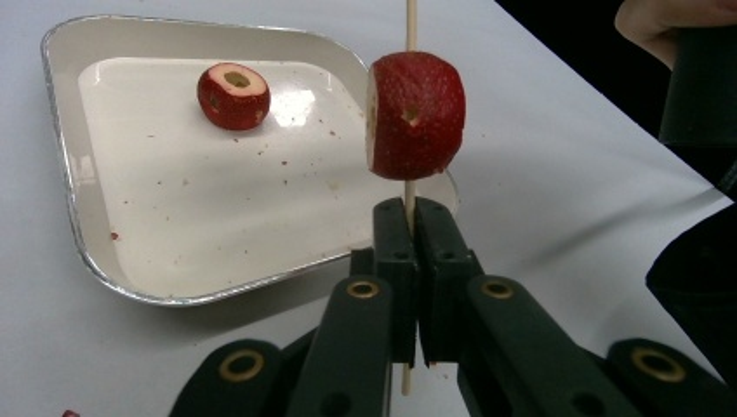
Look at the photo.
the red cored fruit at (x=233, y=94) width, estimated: 3.0 centimeters
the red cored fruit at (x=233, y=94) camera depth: 16.2 centimeters
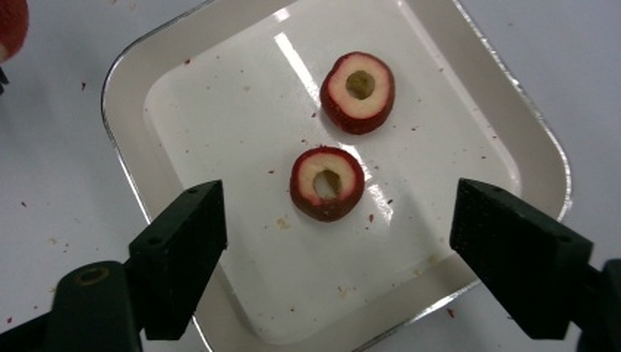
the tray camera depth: 14.4 centimeters
